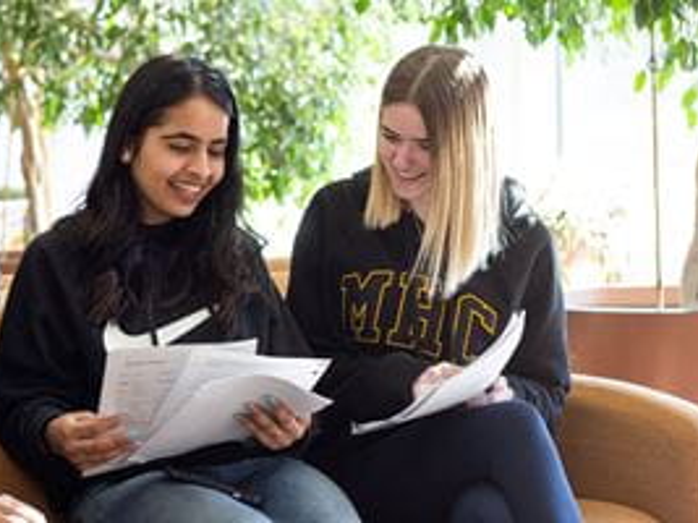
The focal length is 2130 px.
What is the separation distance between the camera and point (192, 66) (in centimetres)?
301

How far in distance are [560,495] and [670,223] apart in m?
2.65

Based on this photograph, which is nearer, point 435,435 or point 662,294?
point 435,435

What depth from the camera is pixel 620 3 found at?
371 cm

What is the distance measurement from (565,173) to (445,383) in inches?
115

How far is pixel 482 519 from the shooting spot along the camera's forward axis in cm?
294

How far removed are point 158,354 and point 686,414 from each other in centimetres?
89

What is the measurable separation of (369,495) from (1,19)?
6.87 feet

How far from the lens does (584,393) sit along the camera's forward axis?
3.30 m

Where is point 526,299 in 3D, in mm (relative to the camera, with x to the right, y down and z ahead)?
(269, 57, 3249)

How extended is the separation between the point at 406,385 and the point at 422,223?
0.98ft

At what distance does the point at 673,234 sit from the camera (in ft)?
18.0

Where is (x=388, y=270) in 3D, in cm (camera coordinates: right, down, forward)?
(6, 1, 323)

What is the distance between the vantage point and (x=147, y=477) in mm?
2844

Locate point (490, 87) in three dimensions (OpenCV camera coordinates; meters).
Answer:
(0.21, -0.26, 3.26)

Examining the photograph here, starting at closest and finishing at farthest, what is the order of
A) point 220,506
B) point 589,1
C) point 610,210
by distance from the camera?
1. point 220,506
2. point 589,1
3. point 610,210

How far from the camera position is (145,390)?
8.91 ft

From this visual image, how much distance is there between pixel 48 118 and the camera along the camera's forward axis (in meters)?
5.16

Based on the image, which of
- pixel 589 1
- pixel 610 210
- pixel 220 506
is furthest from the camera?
pixel 610 210

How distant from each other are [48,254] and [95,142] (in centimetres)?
356

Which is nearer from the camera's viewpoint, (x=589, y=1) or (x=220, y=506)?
(x=220, y=506)

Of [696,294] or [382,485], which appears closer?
[382,485]

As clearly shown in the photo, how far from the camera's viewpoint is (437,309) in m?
3.20
